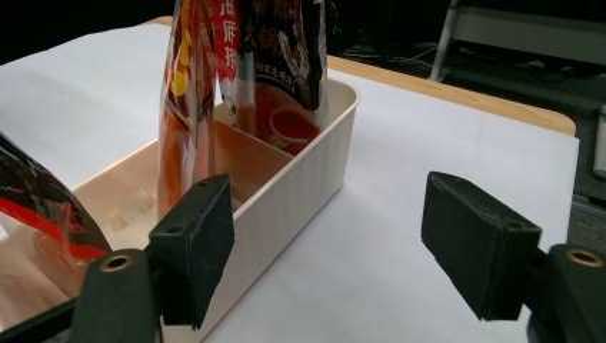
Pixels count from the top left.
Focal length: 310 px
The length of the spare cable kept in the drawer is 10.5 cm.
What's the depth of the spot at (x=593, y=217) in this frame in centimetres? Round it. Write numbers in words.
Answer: one hundred seven centimetres
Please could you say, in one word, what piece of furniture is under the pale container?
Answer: Table
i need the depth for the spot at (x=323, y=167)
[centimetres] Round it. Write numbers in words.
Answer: twenty-two centimetres
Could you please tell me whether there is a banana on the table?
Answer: No, there is no banana on the table.
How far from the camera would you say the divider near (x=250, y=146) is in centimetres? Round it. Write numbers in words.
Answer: twenty-five centimetres
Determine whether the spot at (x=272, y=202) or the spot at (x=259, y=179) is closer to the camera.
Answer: the spot at (x=272, y=202)
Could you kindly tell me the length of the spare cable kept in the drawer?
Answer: 10.5 cm
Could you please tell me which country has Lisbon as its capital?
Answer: Lisbon is the capital of Portugal.
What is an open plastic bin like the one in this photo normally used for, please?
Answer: Storing and organising items
